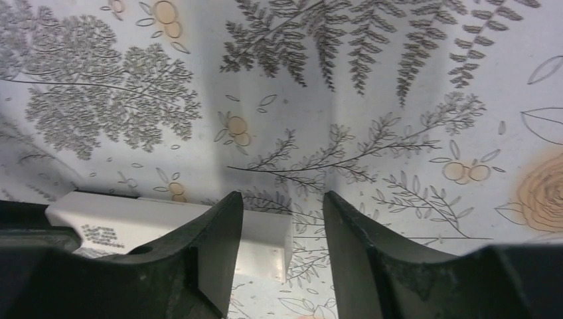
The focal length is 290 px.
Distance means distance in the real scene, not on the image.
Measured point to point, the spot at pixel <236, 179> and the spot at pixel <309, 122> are 5 cm apart.
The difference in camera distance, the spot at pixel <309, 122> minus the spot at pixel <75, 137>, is -4 cm.
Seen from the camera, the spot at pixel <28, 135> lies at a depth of 18 cm.
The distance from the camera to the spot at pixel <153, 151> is 17 cm.
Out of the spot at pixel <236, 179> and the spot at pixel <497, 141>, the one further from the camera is the spot at pixel <236, 179>.
